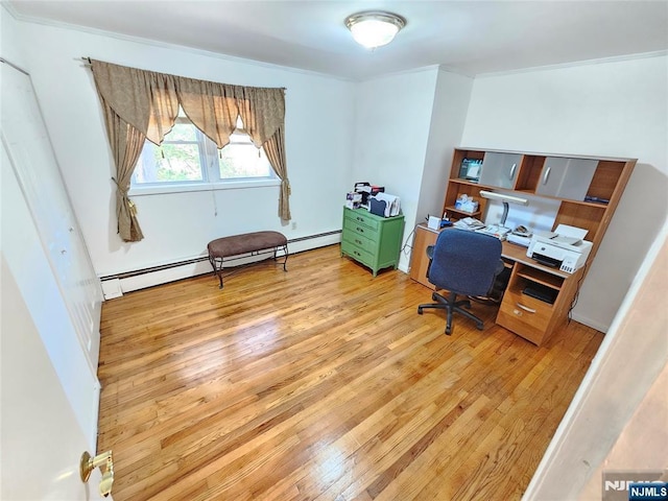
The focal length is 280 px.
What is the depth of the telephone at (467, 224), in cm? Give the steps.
Edge pixels: (453, 223), (484, 226)
True size parallel to the image plane ≈ 34.4 cm
Size in the image = √((484 − 453)² + (226 − 223)²) = 31 px
Distance = focal length × true size / size in the image = 280 × 34.4 / 31 = 310.7 cm
